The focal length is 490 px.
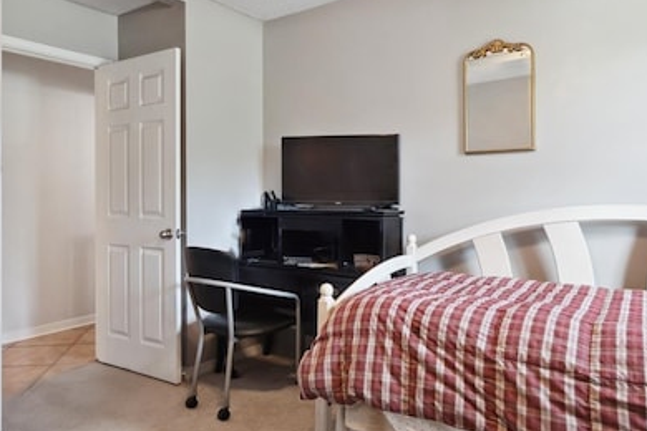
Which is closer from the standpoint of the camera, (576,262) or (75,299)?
(576,262)

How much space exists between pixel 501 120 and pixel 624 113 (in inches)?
22.0

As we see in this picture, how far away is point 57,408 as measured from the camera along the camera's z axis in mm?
2627

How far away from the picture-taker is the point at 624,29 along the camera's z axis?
7.75 ft

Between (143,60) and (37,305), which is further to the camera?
(37,305)

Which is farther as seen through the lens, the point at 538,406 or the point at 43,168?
the point at 43,168

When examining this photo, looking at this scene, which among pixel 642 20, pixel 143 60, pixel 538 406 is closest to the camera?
pixel 538 406

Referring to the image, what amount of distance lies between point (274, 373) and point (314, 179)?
1272 millimetres

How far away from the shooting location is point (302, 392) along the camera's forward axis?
1.92 meters

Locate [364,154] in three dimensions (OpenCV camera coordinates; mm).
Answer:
(250, -388, 3083)

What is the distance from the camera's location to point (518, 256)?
2.64 meters

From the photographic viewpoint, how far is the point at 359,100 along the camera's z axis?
3180 millimetres

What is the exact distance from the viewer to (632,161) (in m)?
2.38

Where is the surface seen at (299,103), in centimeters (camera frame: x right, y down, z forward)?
(-18, -80, 344)

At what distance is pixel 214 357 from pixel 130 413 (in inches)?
30.4

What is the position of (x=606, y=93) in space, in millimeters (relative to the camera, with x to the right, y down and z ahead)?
(1373, -600, 2424)

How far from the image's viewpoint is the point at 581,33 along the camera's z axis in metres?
2.46

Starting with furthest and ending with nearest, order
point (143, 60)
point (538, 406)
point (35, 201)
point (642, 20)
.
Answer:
point (35, 201)
point (143, 60)
point (642, 20)
point (538, 406)

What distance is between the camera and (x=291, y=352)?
3.50 m

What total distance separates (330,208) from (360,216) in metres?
0.32

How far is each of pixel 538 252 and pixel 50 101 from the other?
387cm

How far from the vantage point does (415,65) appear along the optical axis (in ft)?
9.70

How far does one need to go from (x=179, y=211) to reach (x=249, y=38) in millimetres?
1402
